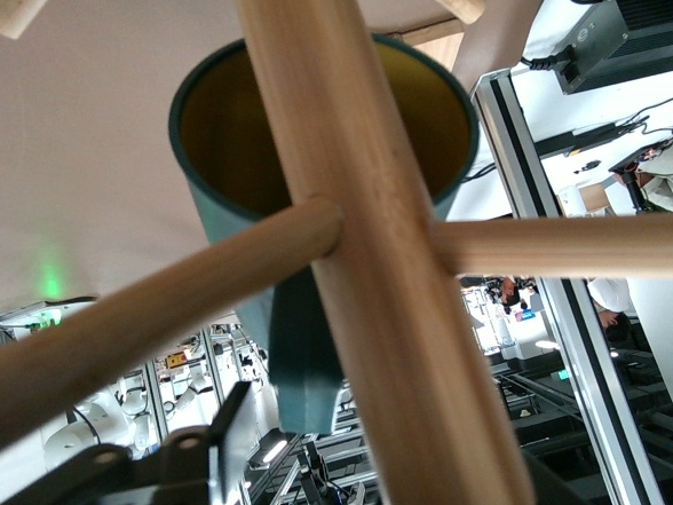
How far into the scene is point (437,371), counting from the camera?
7.3 centimetres
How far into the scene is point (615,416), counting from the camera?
48.2 centimetres
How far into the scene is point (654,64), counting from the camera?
54.4 centimetres
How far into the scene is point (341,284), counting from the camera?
8.0 centimetres
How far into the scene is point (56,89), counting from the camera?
37.1 centimetres
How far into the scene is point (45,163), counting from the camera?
47.3 centimetres
